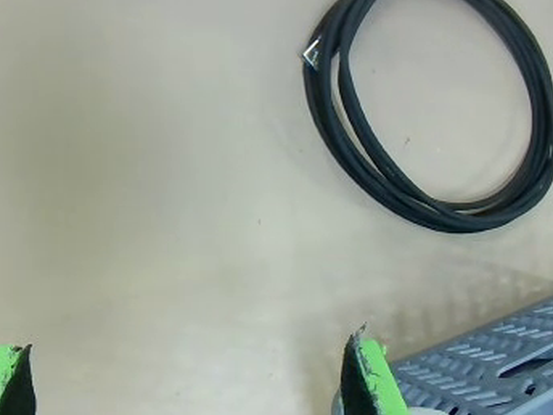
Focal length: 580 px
For this image, determine the depth of the surface at (x=354, y=203). Report lengths in inches. Answer: 12.6
For this image, determine the depth of the surface at (x=97, y=168). Report lengths in inches. Answer: 11.2
For this image, determine the depth of the surface at (x=491, y=119). Report lengths in inches. Answer: 13.6
For this image, determine the depth of the surface at (x=172, y=74). Report lengths in inches. Answer: 11.6
For this image, determine the depth of the surface at (x=503, y=87). Report lengths in inches. Answer: 13.7
